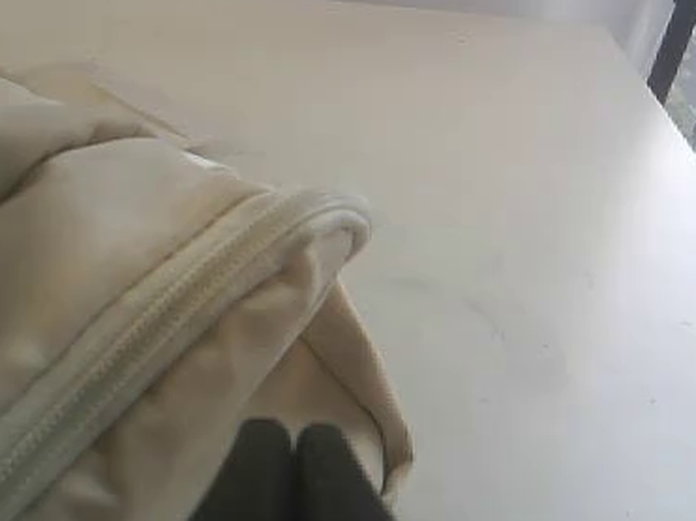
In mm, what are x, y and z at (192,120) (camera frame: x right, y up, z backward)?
(-88, 79, -518)

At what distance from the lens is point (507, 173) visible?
20.26 inches

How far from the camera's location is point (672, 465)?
1.149ft

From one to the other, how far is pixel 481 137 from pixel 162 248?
40.7 centimetres

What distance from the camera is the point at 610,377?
1.267ft

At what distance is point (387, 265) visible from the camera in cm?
43.1

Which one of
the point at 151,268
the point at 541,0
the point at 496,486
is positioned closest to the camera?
the point at 151,268

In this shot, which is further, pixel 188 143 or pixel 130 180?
pixel 188 143

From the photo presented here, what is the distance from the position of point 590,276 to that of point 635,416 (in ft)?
0.30

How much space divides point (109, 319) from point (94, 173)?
1.61 inches

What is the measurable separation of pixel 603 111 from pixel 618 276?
0.595 feet

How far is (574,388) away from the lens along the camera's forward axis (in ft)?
1.24

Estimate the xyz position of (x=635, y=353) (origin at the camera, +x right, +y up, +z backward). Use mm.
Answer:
(121, -39, -401)

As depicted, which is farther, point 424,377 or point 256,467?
point 424,377

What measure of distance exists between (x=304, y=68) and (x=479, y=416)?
0.31 metres

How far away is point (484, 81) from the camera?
611 millimetres

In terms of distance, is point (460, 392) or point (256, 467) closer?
point (256, 467)

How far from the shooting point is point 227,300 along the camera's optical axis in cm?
15.9

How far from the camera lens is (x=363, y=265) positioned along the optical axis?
1.404 feet

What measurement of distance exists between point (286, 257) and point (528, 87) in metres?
0.48

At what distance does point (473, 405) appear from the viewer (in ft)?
1.19

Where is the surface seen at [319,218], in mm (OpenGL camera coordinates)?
(-5, 8, -175)

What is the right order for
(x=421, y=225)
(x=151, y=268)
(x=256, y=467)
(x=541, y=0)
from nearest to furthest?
(x=256, y=467), (x=151, y=268), (x=421, y=225), (x=541, y=0)
